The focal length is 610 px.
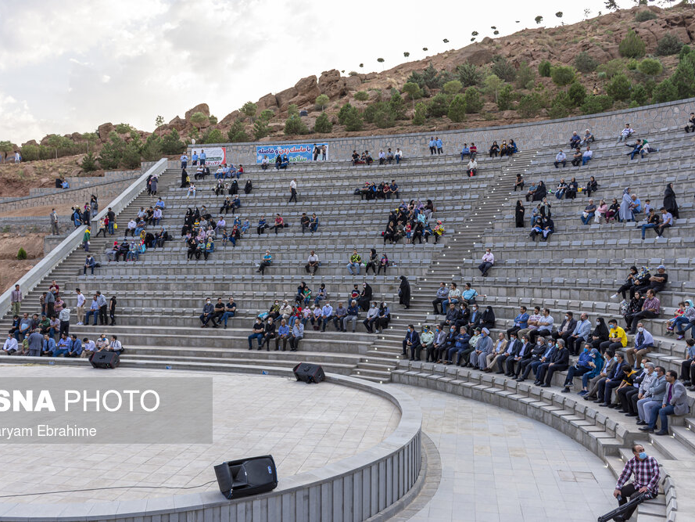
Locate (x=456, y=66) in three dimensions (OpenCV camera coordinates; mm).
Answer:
(13151, -23591, 74453)

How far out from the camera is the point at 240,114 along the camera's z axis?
2817 inches

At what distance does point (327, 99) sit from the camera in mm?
65466

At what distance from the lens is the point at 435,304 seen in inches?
760

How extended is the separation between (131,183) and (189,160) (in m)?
3.74

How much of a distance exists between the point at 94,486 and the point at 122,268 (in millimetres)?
19189

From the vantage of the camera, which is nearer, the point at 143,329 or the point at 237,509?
the point at 237,509

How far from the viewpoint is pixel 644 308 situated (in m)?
14.2

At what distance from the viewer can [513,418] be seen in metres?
13.1

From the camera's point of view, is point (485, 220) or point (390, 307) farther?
point (485, 220)

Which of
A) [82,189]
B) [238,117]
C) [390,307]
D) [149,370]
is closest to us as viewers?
[149,370]

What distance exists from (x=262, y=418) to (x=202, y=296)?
1257 centimetres

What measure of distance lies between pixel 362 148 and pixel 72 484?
2977cm

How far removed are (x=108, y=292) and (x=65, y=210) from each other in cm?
1518

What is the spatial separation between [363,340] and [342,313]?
125 cm

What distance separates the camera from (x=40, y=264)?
2496 cm

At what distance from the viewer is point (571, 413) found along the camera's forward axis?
12165 mm

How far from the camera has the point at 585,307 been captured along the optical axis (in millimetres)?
16352

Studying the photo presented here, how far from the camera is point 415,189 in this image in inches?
1147

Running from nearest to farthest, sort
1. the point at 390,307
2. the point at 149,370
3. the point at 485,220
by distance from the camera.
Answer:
the point at 149,370, the point at 390,307, the point at 485,220

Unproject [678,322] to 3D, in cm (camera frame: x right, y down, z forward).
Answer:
(694, 128, 1302)

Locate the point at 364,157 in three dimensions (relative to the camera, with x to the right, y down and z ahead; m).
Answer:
(0.94, -5.65, 33.51)
